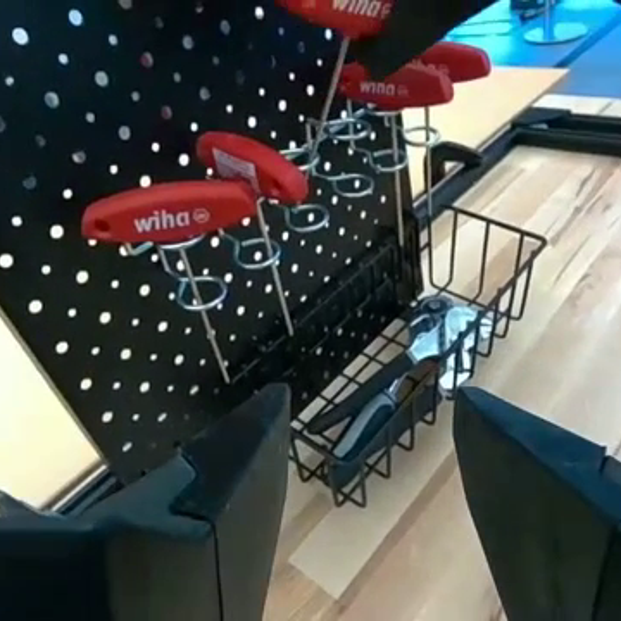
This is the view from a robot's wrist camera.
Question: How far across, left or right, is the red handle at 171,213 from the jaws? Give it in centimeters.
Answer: 7.6 left

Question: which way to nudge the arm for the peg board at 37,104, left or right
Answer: left

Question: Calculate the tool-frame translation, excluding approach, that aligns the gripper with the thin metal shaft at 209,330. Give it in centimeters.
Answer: 8.0 left; 7.1 down

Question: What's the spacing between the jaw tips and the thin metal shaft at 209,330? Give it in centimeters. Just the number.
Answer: 24.8

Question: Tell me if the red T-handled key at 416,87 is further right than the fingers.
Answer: Yep.

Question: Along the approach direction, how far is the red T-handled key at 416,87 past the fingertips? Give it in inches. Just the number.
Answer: 9.8

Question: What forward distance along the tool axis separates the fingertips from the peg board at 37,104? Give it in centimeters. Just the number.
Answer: 15.6

